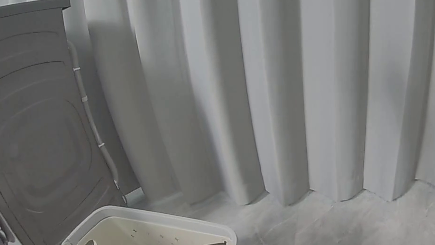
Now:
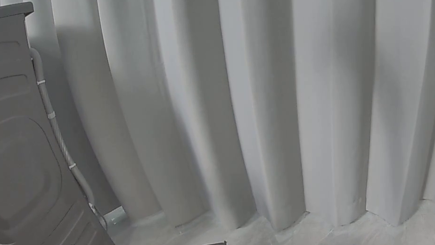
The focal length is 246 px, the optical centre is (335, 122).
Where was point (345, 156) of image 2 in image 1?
[345, 136]
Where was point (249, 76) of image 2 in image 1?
[265, 66]
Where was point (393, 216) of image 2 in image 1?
[387, 194]
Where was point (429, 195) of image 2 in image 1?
[420, 175]
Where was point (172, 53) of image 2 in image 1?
[197, 46]
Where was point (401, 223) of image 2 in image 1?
[395, 199]
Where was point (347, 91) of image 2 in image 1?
[346, 79]
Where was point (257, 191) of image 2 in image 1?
[267, 169]
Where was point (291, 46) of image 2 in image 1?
[299, 42]
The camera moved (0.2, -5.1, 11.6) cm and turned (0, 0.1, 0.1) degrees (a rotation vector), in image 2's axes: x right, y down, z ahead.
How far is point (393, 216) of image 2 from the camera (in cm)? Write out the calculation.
Same point in image 1: (387, 194)
Lens distortion: too large to triangulate
Estimated depth ≈ 78.0 cm
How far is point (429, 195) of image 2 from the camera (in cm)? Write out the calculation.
Same point in image 1: (420, 175)
Lens distortion: too large to triangulate
Estimated depth ≈ 85.7 cm
